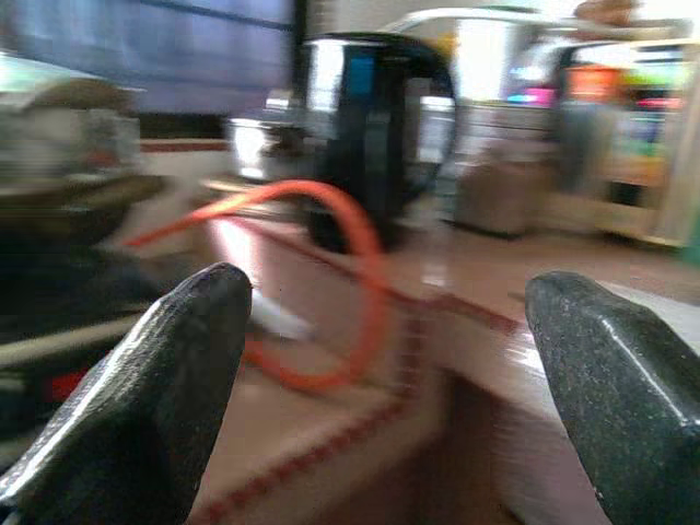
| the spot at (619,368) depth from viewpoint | 6.7 centimetres |
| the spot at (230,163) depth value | 71.1 centimetres |
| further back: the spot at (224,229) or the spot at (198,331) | the spot at (224,229) |
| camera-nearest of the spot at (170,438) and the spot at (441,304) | the spot at (170,438) |
